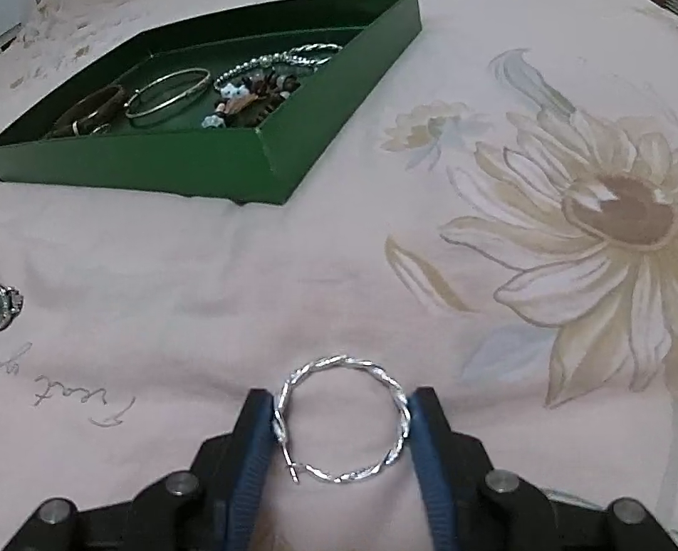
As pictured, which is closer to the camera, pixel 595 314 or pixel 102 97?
pixel 595 314

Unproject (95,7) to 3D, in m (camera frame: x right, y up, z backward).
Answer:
(-0.776, 0.860, -1.044)

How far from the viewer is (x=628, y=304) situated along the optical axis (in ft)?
0.35

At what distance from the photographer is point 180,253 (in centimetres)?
16.3

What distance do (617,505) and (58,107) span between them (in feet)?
1.47

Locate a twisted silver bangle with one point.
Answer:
(340,364)

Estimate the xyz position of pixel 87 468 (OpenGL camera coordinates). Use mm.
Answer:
(-78, -59, -109)

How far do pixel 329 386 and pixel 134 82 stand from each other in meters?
0.36

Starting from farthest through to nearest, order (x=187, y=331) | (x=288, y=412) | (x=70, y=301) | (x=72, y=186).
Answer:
(x=72, y=186), (x=70, y=301), (x=187, y=331), (x=288, y=412)

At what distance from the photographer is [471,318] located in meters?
0.12

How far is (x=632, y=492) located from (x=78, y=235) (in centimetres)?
23.7

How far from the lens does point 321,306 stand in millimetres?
132

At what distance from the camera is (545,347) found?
10.6 centimetres

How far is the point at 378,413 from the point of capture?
0.11 metres

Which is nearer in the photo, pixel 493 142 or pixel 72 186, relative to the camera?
pixel 493 142

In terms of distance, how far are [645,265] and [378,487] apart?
10.4 centimetres

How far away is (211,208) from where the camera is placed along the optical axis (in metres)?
0.18

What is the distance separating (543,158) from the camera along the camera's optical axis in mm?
152
